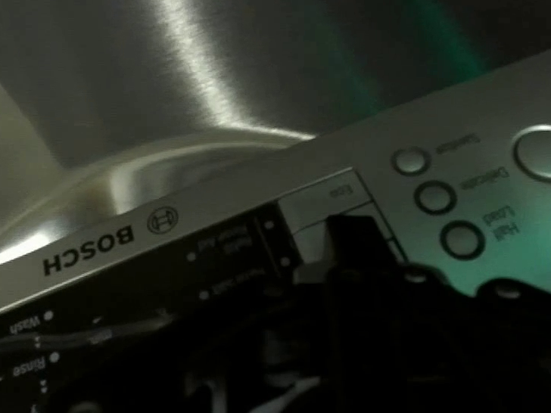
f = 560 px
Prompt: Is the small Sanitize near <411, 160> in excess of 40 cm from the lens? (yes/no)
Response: No.

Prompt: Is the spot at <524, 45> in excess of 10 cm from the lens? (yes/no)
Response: Yes.

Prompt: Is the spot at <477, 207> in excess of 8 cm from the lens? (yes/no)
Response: Yes.

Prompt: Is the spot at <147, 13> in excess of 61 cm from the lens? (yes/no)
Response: No.

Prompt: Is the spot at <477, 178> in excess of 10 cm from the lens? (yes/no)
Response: Yes.

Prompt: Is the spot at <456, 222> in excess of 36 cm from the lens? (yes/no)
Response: No.

